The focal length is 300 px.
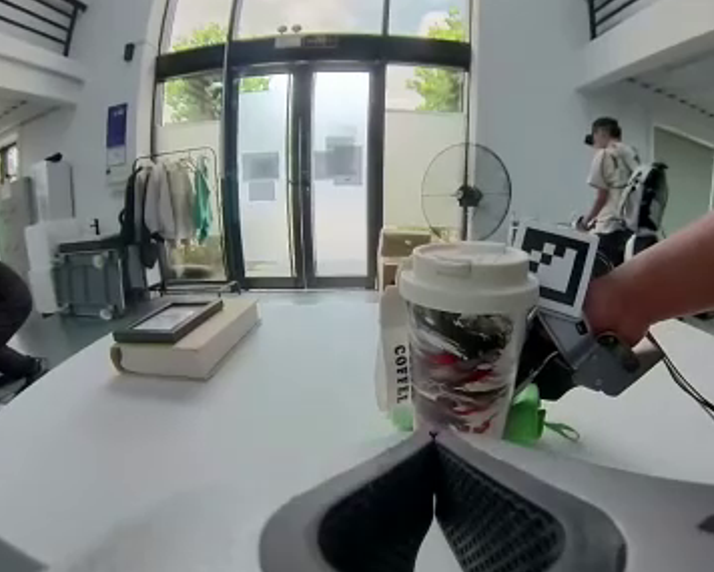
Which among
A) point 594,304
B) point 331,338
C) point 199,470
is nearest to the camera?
point 594,304

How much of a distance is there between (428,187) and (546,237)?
3092 mm

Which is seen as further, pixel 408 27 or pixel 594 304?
pixel 408 27

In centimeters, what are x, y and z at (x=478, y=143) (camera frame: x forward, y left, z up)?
(270.6, -117.6, 146.5)

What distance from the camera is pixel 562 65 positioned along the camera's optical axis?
234.5 cm

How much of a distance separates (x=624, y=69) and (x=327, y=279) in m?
3.819

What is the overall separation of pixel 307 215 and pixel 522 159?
239.5 cm

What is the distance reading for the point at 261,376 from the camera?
410mm

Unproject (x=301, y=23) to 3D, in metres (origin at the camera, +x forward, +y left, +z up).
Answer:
(2.775, 0.755, 2.869)

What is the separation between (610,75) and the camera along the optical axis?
6.274 feet

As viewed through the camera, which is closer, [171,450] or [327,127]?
[171,450]

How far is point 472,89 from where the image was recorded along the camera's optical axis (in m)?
2.684

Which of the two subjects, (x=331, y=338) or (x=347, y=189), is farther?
(x=347, y=189)

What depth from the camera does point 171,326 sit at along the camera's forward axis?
1.416 feet

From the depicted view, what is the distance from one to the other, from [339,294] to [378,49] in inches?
107.02

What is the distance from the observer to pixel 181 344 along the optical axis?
0.401 m

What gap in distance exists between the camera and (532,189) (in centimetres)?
274.8

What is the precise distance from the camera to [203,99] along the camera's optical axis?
3.087 m

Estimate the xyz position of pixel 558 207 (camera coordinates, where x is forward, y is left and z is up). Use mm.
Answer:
(2754, -2166, 880)

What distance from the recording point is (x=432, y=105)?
2934 millimetres

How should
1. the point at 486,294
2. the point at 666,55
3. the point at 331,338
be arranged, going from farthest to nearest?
the point at 666,55 > the point at 331,338 > the point at 486,294

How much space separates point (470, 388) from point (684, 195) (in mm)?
4951

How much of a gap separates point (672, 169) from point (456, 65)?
3130 mm
